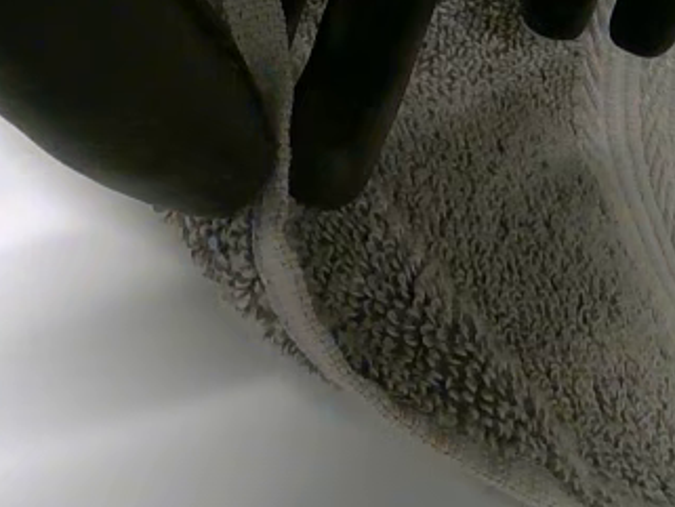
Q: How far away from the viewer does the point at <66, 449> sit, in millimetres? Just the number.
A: 204
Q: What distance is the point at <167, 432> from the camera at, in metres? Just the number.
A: 0.210
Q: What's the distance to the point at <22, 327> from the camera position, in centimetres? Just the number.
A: 21.8
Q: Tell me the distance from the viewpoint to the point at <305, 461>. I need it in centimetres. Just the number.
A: 21.1
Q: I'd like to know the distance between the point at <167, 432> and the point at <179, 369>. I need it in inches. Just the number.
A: 0.7
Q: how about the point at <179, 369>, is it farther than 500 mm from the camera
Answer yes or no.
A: No.
